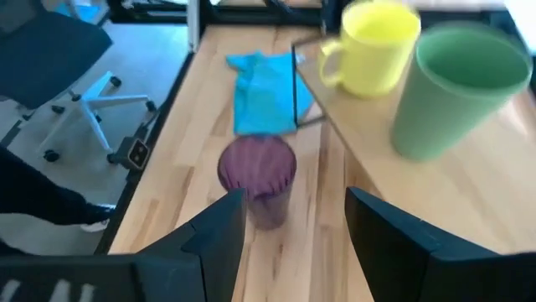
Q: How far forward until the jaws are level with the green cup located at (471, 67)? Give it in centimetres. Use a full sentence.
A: The fingertips would draw even with the green cup located at (471, 67) after a forward move of 17.3 cm.
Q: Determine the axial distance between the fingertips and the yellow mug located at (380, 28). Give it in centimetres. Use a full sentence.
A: The gripper's remaining advance to be level with the yellow mug located at (380, 28) is 28.6 cm.
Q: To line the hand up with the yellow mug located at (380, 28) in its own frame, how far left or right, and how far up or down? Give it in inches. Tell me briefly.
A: It's 5.0 in to the right and 3.2 in up.
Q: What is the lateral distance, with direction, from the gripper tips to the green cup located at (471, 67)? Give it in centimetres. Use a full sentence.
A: For the fingers to line up with the green cup located at (471, 67), the hand should shift 17.8 cm to the right.
